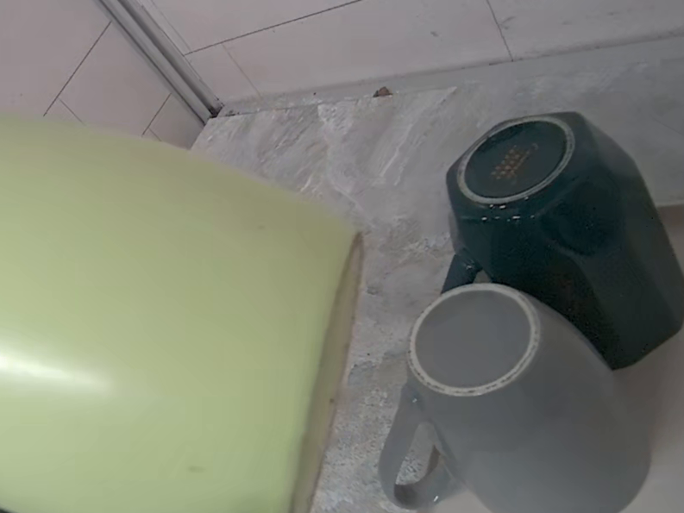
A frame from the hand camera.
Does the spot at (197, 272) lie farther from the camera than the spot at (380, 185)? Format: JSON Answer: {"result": false}
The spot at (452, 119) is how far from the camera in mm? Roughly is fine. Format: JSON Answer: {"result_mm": 556}
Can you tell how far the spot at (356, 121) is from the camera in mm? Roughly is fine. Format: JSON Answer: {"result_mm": 623}
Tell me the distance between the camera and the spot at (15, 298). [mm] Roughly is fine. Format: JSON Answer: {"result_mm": 76}
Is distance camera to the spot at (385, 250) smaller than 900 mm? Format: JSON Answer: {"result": true}
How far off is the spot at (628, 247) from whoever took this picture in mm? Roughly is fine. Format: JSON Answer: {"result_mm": 320}
